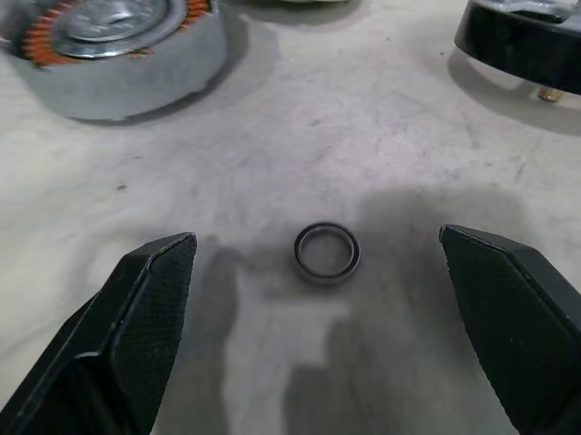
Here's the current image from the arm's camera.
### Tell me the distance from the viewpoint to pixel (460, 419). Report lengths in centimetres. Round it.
about 8 centimetres

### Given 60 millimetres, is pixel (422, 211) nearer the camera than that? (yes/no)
no

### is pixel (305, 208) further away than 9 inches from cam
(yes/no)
no

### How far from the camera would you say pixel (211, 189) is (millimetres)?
about 132 millimetres

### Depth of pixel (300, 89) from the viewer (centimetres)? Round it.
about 16 centimetres

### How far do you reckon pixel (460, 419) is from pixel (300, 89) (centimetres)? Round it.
about 14 centimetres

